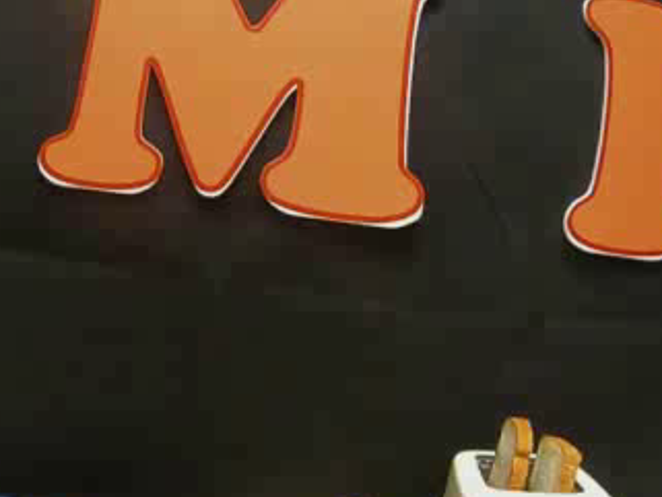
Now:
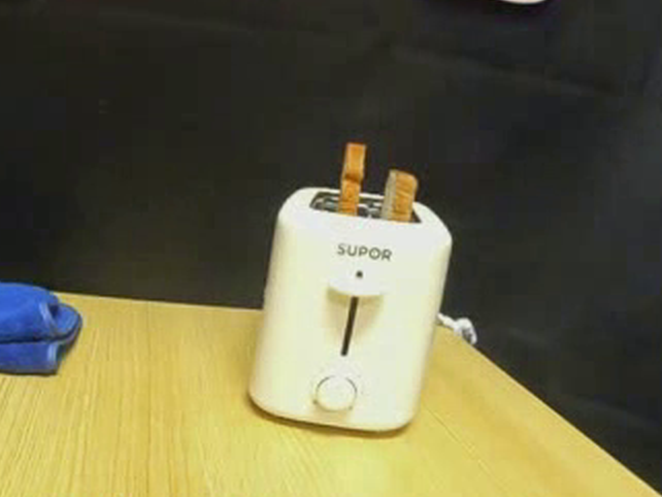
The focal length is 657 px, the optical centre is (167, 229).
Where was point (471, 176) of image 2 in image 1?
[604, 420]
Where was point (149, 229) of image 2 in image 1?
[309, 485]
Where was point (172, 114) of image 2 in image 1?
[341, 381]
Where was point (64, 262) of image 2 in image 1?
out of view
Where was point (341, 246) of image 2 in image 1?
out of view
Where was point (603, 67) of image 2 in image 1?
out of view
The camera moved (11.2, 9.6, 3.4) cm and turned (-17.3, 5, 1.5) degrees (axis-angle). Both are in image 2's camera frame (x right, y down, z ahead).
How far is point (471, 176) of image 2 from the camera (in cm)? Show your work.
Same point in image 1: (604, 420)
Lens distortion: too large to triangulate
Depth by eye ~ 59.9 cm
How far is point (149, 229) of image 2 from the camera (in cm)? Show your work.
Same point in image 1: (309, 485)
Lens distortion: too large to triangulate
Depth by eye ~ 65.9 cm
